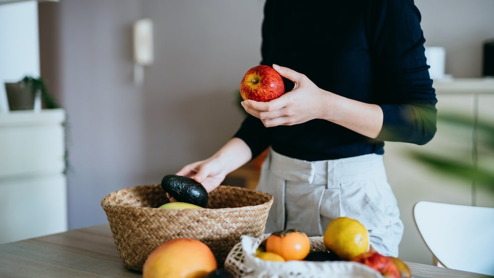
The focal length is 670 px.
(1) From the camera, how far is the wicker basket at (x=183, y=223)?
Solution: 109.2 cm
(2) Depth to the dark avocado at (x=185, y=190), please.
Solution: 123.0 cm
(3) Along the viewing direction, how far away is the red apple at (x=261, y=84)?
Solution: 120.0 cm
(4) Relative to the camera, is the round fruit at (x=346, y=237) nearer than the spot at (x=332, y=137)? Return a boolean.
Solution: true
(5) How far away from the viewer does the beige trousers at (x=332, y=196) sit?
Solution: 138.9 cm
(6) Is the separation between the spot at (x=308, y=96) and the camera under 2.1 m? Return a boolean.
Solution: true
